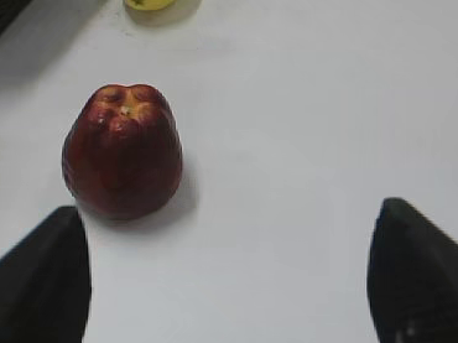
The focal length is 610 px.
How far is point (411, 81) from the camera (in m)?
0.459
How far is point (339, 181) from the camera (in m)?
0.401
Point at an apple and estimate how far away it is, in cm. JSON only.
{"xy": [121, 149], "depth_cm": 33.0}
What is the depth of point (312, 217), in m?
0.384
